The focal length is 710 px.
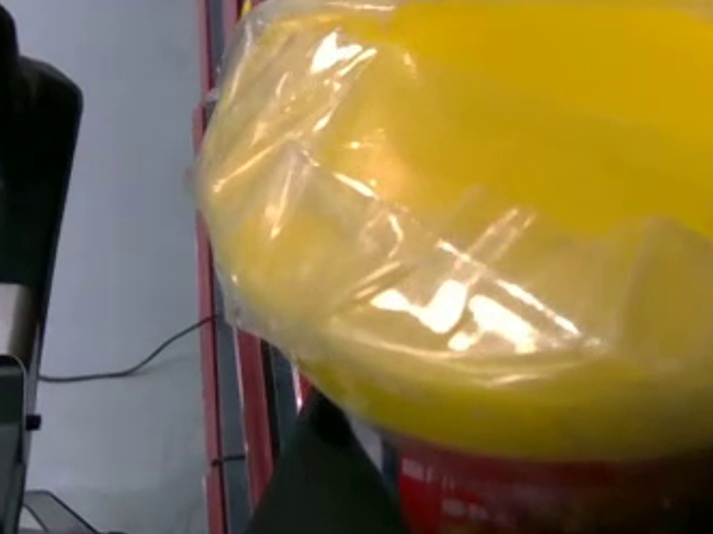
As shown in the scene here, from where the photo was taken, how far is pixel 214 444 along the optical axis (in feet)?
3.77

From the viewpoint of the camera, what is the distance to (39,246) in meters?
0.47

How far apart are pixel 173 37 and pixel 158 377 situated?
88.8 cm

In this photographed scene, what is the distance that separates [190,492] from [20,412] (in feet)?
2.65

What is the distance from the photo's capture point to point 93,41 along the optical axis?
1.73 m

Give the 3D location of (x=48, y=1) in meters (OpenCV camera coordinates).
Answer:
(-0.737, -0.646, 1.811)

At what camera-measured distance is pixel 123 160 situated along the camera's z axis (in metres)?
1.53

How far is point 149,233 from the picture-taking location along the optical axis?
56.22 inches

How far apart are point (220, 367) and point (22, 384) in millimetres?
779

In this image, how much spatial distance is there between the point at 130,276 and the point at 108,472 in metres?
0.36

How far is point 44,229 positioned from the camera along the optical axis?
47.9 centimetres

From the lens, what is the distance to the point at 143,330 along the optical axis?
4.297 feet

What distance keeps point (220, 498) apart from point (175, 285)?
1.433ft

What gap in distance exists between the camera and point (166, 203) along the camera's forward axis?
1.47m

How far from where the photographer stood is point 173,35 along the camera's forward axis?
1.76 metres

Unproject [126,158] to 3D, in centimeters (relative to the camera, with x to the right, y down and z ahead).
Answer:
(-47.0, -22.6, 153.6)

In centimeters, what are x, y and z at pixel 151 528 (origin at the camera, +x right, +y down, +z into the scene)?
(-31.0, 40.4, 114.0)
